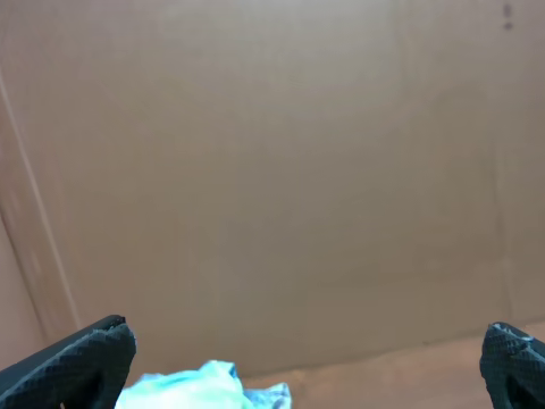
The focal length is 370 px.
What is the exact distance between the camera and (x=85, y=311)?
74.8cm

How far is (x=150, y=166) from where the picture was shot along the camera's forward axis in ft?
2.229

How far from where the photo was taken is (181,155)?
0.669 meters

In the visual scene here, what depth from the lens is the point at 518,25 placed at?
0.576 metres

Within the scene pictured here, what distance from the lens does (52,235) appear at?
727mm

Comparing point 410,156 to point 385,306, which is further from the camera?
point 385,306

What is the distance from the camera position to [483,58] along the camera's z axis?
589 millimetres

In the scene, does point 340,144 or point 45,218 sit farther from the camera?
point 45,218

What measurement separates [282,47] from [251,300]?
0.456m

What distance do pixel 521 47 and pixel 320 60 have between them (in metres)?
0.342

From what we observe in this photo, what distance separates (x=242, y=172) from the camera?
662 millimetres

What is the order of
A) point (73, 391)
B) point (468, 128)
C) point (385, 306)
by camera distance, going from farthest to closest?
point (385, 306), point (468, 128), point (73, 391)

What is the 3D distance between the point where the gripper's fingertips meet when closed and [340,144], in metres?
0.569

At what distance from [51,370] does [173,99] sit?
0.633 m

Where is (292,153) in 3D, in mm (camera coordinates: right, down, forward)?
(36, -88, 647)

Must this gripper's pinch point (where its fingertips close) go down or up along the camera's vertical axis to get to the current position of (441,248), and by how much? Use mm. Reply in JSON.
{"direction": "down", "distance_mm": 47}

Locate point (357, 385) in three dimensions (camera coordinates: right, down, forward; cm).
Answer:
(14.4, 30.9, 61.4)

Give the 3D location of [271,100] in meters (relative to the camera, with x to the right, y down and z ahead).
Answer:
(0.000, -0.178, 0.635)

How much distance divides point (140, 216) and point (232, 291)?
0.217 metres

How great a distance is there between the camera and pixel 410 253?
657 millimetres

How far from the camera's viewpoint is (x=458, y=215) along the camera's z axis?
0.637 m

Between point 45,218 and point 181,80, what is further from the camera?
point 45,218

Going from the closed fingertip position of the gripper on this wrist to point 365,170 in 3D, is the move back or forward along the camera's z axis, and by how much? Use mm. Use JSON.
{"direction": "forward", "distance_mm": 545}

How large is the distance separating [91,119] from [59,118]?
5.7 centimetres

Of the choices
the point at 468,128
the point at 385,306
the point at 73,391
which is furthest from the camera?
the point at 385,306

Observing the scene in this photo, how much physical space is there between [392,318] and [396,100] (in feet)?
1.317

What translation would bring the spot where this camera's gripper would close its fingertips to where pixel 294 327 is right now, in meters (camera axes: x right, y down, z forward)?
(0.035, 0.202, 0.609)
